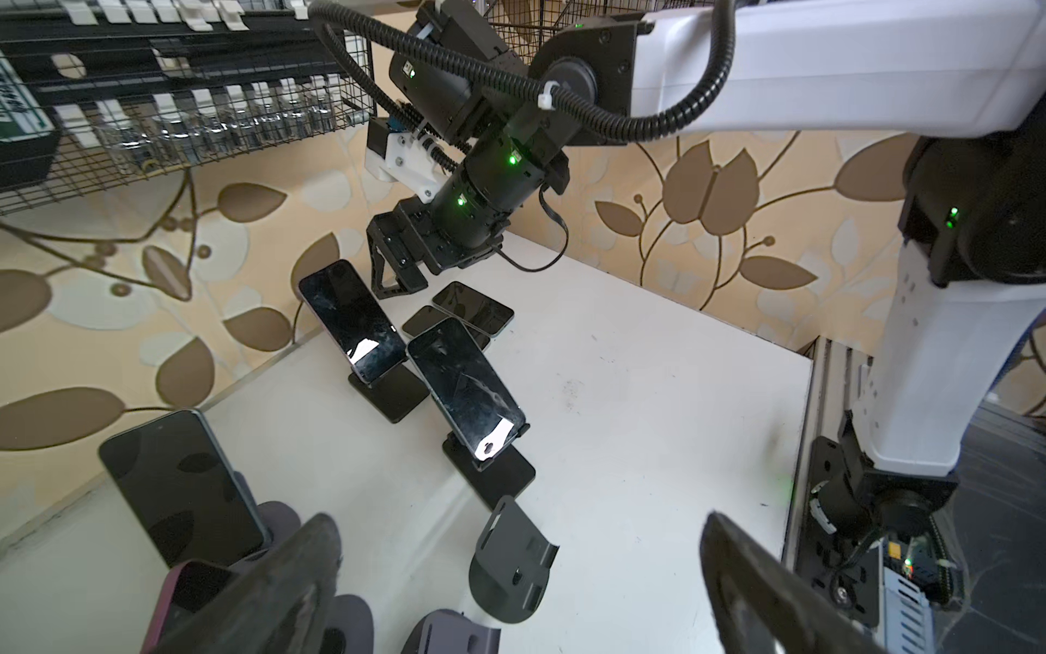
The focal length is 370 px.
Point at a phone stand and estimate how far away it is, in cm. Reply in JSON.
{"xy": [514, 557], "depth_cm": 33.6}
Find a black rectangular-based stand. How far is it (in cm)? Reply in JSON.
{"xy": [506, 475], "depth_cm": 45.7}
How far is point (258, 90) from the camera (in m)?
0.328
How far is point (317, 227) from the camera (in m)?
0.588
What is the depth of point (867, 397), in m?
0.320
